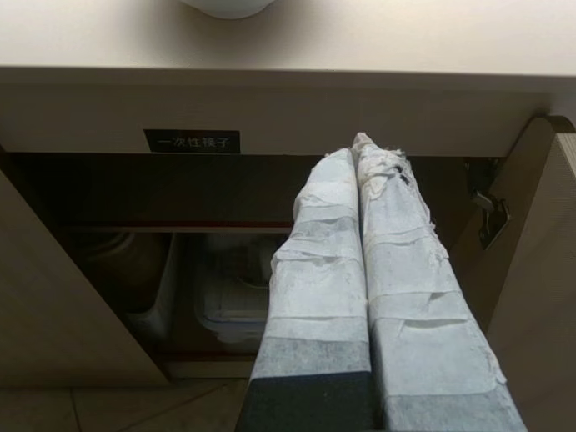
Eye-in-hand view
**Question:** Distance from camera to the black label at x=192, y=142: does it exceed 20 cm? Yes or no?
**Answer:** yes

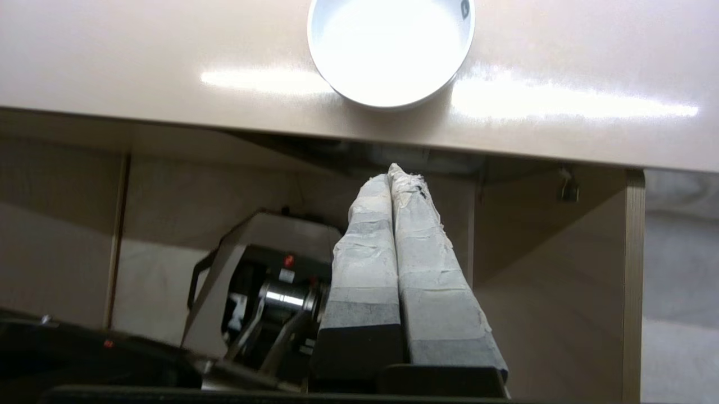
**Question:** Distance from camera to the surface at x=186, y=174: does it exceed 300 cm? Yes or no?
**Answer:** no

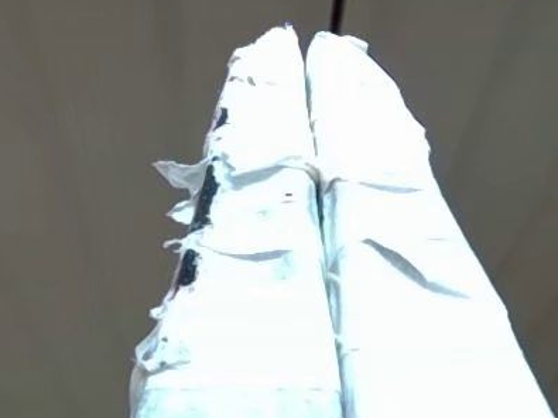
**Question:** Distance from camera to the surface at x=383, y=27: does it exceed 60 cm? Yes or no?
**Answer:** no

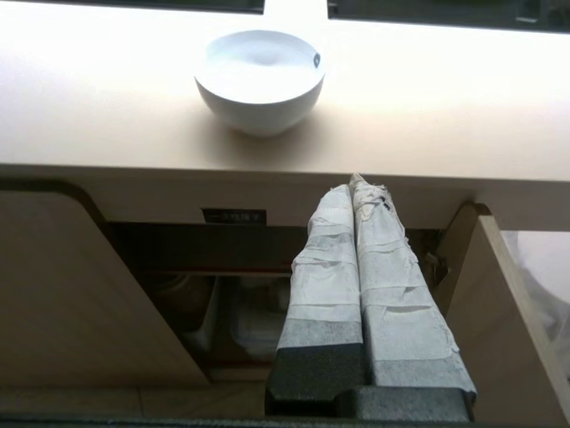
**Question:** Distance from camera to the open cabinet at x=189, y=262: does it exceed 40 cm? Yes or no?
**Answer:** yes

